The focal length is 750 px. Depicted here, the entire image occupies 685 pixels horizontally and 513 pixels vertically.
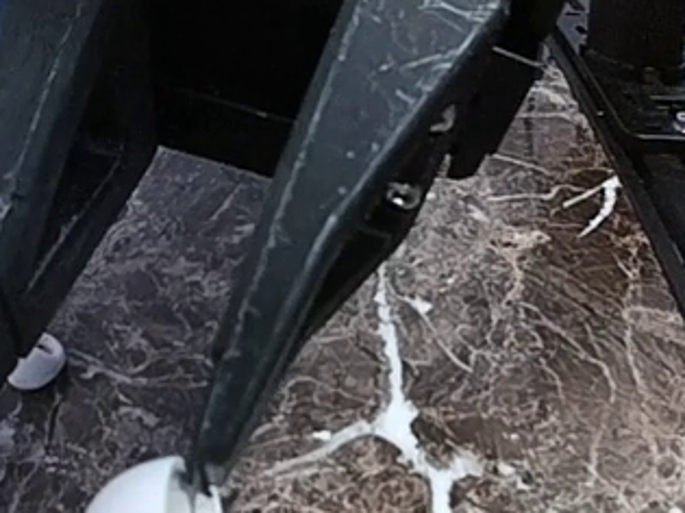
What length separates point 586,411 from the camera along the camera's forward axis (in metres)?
0.231

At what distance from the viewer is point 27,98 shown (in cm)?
9.1

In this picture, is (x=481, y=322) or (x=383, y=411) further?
(x=481, y=322)

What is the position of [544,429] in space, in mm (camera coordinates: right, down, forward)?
(65, 54, 226)

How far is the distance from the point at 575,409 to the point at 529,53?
0.462 feet

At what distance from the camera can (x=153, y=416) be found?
23.6 centimetres

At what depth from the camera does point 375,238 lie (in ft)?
0.445

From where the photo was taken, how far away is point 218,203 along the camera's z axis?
0.338 m

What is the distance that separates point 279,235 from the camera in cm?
9.1

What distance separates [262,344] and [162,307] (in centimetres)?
20.1

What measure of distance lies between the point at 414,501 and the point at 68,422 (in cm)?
11.8

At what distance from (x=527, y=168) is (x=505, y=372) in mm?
138

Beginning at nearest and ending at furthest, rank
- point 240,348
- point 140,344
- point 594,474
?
point 240,348, point 594,474, point 140,344

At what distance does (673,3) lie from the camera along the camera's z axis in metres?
0.382

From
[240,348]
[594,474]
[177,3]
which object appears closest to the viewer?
[240,348]

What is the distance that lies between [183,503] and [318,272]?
0.033 metres

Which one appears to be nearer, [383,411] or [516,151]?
[383,411]

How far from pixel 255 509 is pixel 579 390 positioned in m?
0.114

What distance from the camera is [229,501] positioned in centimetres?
20.9

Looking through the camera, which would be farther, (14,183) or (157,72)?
(157,72)

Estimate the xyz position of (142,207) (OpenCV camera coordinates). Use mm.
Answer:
(-93, -23, 339)

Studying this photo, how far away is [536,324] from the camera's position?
0.265 m

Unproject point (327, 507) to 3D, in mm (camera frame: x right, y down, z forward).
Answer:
(-4, 72, 207)
